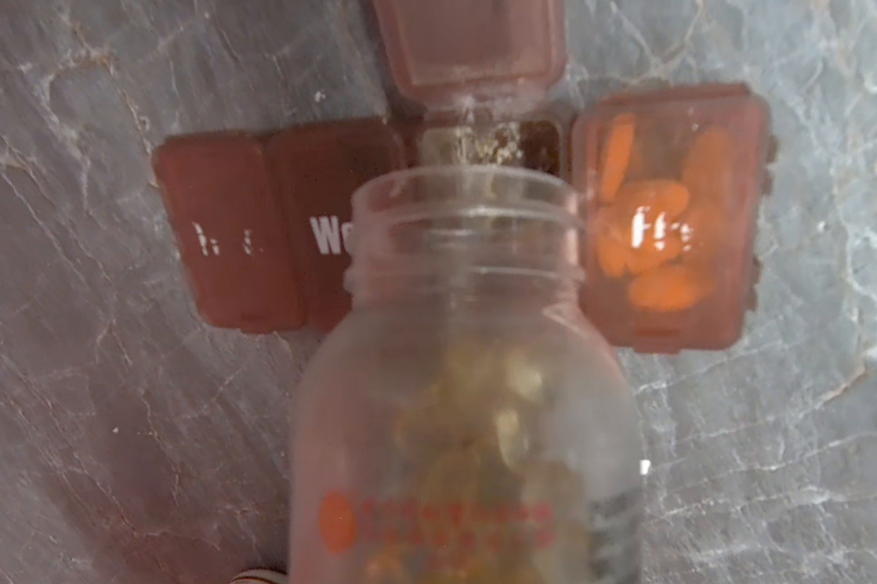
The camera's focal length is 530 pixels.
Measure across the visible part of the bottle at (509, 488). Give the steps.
Actual size ≈ 4.3 cm
Edges: (294, 488), (639, 488)
Size in pixels = 639 - 294 = 345 px
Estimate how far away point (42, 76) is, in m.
0.138
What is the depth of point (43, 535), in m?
0.246
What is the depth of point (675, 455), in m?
0.128
